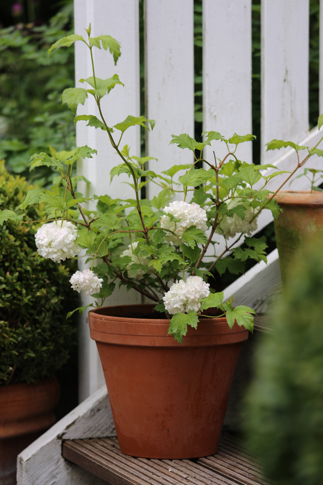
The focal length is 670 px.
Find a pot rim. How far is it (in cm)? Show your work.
Pixel: (158, 330)
Edges: (88, 325), (247, 336)
Size in pixels = sqrt((247 - 88)^2 + (336 - 325)^2) = 159 px
Physical size ≈ 27.6 cm
Distance from the camera = focal length * physical size / size in pixels = 670 * 27.6 / 159 = 116.3 cm
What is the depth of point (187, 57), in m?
1.43
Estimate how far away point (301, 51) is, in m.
1.50
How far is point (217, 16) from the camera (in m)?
1.42
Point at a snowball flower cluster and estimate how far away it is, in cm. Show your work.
Pixel: (186, 295)
Edges: (165, 307), (207, 282)
Size in pixels = sqrt((207 - 165)^2 + (307 - 282)^2) = 49 px
Physical size ≈ 8.2 cm
Distance from the camera = focal length * physical size / size in pixels = 670 * 8.2 / 49 = 112.1 cm
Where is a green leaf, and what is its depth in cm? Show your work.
Pixel: (102, 85)
Edges: (80, 82), (122, 82)
Size in pixels = 122 - 80 = 42 px
Physical size ≈ 6.6 cm
Distance from the camera = focal length * physical size / size in pixels = 670 * 6.6 / 42 = 105.3 cm
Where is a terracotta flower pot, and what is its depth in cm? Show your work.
Pixel: (165, 380)
Edges: (120, 306), (209, 453)
Size in pixels = sqrt((209 - 120)^2 + (453 - 306)^2) = 172 px
Physical size ≈ 30.3 cm
Distance from the camera = focal length * physical size / size in pixels = 670 * 30.3 / 172 = 118.0 cm
